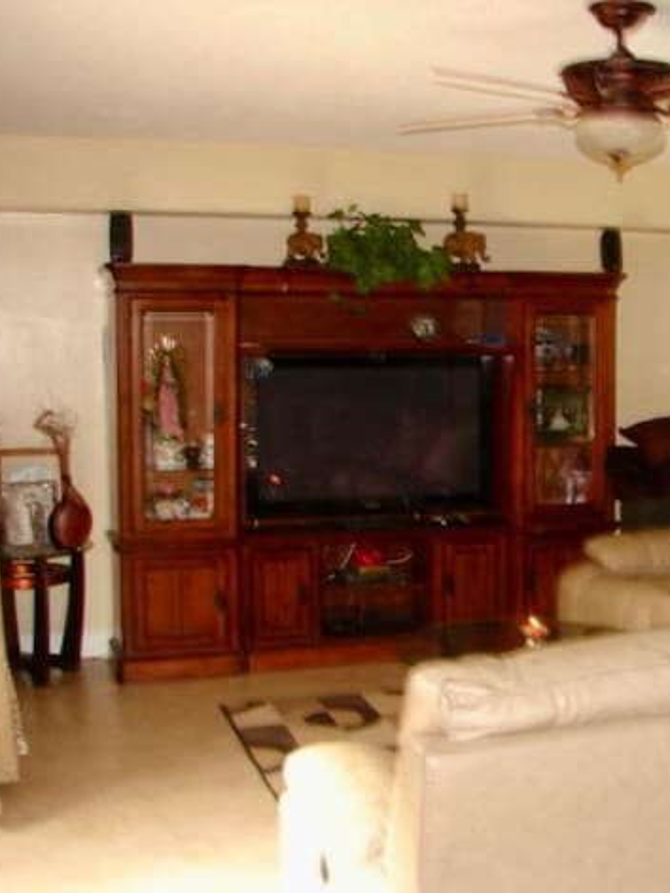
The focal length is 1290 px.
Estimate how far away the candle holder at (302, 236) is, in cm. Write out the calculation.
Endpoints: (306, 196), (302, 265)
Real size ≈ 32.2 cm
Size in the image = √((306 − 302)² + (265 − 196)²) = 69 px
Depth = focal length × real size ÷ size in the image = 1290 × 32.2 ÷ 69 = 602.0 cm
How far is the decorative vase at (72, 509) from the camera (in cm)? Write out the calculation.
Endpoints: (70, 479), (54, 546)
Real size ≈ 30.8 cm
Size in the image = √((70 − 54)² + (546 − 479)²) = 69 px
Depth = focal length × real size ÷ size in the image = 1290 × 30.8 ÷ 69 = 575.8 cm
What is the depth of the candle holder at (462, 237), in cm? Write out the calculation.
Endpoints: (452, 196), (483, 264)
Real size ≈ 36.5 cm
Size in the image = √((483 − 452)² + (264 − 196)²) = 75 px
Depth = focal length × real size ÷ size in the image = 1290 × 36.5 ÷ 75 = 627.8 cm
